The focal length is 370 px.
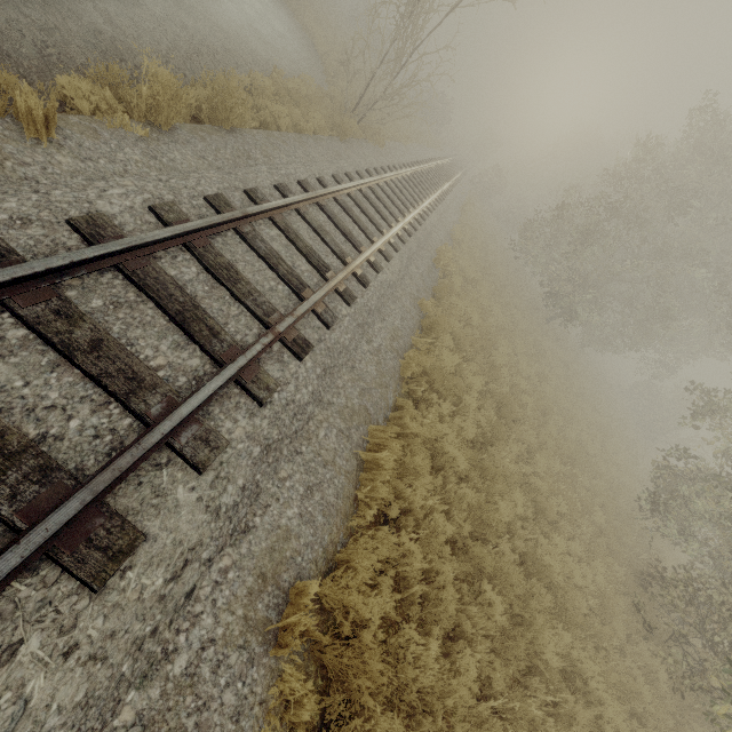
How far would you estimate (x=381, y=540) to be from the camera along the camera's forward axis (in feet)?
14.8

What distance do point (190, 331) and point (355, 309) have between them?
324cm

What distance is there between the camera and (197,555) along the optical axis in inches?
112

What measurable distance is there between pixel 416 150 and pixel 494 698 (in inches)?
1012

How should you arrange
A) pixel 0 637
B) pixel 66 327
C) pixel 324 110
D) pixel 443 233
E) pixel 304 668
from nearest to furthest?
pixel 0 637, pixel 66 327, pixel 304 668, pixel 324 110, pixel 443 233

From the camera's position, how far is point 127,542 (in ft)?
8.08

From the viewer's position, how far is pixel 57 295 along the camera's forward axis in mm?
2965

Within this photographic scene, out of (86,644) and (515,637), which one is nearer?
(86,644)

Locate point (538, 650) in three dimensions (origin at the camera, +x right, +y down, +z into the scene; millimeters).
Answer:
(2607, 4304, 5543)

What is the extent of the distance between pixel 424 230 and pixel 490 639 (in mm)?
11864

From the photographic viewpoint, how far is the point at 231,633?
2.79 metres

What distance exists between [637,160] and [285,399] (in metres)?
20.3

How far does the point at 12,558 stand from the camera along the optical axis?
1939 mm

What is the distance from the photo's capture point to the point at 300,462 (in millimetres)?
4086

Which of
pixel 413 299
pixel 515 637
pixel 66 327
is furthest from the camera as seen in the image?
pixel 413 299

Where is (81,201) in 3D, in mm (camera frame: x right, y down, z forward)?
(-2854, -1648, 3676)

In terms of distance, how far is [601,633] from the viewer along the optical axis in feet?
23.7

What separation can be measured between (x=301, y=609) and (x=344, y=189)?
871 cm

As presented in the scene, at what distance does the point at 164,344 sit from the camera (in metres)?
3.49

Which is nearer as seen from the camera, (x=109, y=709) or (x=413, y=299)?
(x=109, y=709)

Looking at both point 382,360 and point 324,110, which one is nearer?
point 382,360

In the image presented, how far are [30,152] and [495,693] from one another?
8420mm

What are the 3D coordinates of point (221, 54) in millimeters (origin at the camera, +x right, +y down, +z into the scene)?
(-4027, -8675, 10188)
